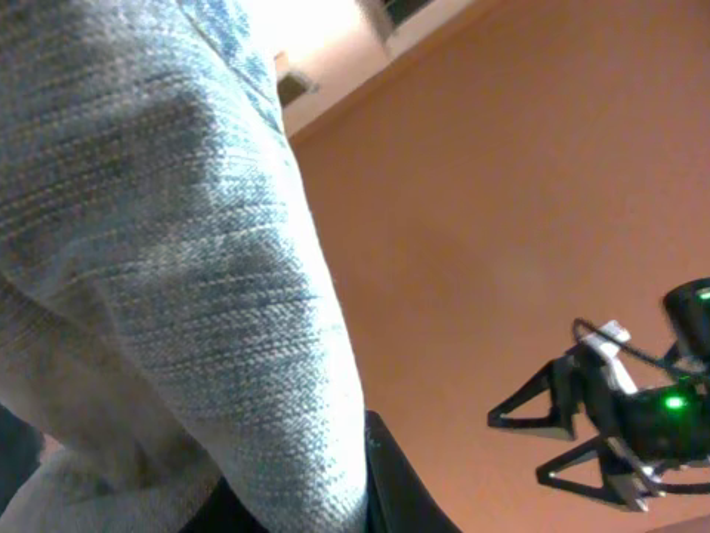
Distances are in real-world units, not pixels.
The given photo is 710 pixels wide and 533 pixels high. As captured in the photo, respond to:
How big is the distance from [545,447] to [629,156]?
46.7cm

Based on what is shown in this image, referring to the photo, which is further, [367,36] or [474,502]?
[474,502]

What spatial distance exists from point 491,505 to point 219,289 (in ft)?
2.881

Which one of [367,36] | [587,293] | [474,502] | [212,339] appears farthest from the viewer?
[474,502]

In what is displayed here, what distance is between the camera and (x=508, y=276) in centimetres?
79.3

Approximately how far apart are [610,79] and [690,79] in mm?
101

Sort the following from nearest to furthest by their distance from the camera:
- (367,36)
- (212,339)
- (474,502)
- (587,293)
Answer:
1. (212,339)
2. (367,36)
3. (587,293)
4. (474,502)

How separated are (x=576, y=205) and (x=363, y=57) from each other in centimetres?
40.1

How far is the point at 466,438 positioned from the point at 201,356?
830mm

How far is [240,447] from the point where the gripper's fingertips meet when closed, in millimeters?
29

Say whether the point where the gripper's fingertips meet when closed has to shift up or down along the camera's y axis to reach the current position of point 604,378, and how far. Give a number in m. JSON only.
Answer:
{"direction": "down", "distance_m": 0.059}

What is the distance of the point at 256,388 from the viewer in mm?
69

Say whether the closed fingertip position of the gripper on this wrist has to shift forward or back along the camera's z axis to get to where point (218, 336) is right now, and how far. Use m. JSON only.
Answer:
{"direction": "back", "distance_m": 0.025}

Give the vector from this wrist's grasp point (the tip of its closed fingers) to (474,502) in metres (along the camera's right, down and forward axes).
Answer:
(0.207, 0.365, 0.726)

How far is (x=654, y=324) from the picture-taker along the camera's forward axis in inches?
28.73

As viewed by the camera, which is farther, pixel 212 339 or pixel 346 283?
pixel 346 283

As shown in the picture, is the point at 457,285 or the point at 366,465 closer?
the point at 366,465

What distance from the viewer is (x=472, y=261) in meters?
0.806

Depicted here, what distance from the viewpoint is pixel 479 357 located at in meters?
0.812

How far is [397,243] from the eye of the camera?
840 mm

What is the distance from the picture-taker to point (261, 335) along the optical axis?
0.230 feet

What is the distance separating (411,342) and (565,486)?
1.313 ft

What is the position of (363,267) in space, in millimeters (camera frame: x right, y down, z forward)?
(13, 1, 858)

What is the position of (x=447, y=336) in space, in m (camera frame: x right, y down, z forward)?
(0.155, 0.119, 0.824)

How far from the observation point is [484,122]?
31.02 inches

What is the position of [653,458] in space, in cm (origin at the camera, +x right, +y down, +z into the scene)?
(23.2, 14.9, 38.6)

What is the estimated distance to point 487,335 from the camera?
0.807 meters
